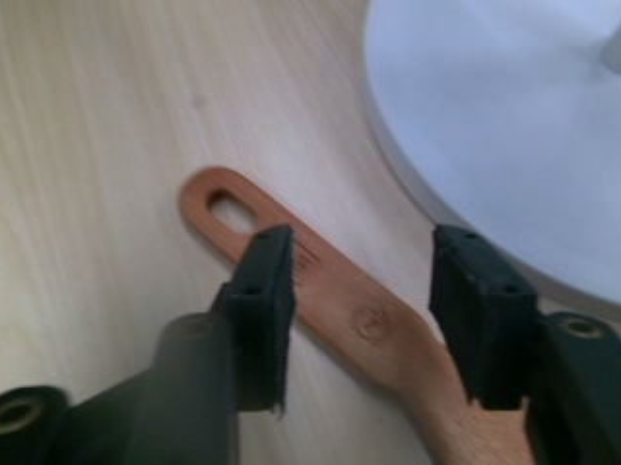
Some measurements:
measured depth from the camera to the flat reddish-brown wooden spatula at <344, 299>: 13 cm
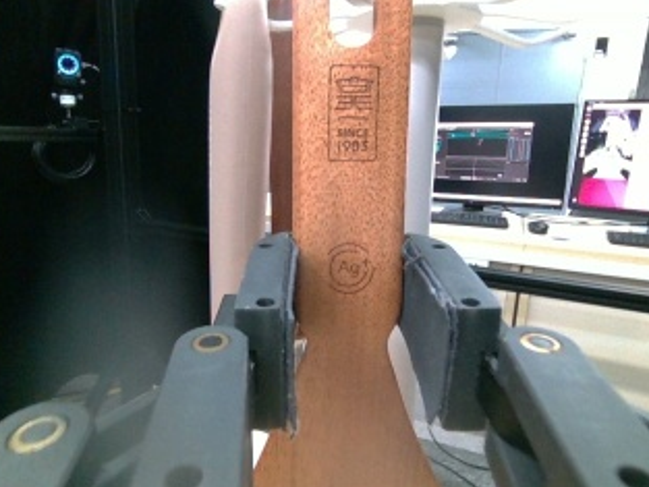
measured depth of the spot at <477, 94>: 380 cm
